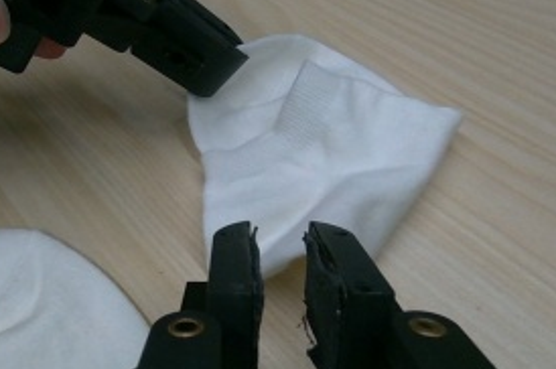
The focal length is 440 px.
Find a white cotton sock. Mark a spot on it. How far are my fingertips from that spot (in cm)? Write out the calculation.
Where the fingertips would meet: at (275, 256), depth ≈ 11.2 cm
White cotton sock: at (321, 144), depth ≈ 15.9 cm
Forward = object depth - fingertip depth = 15.9 - 11.2 = 4.7 cm
Right of the fingertips ≈ 2.0 cm
Down from the fingertips ≈ -3.7 cm
Distance = √(forward² + right² + down²) = √(4.7² + 2.0² + (-3.7)²) = 6.3 cm
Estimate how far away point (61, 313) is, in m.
0.146
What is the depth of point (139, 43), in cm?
15.3
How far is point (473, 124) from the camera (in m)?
0.178
